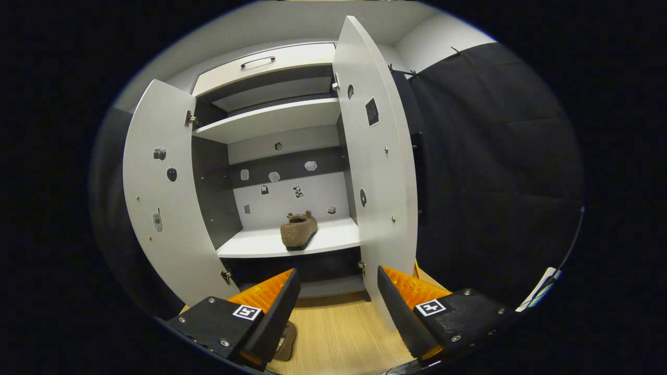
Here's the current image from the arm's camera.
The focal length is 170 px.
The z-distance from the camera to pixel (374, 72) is 159 mm.
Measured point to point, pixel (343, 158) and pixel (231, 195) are 515 mm apart.
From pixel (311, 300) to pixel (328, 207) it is 463 mm.
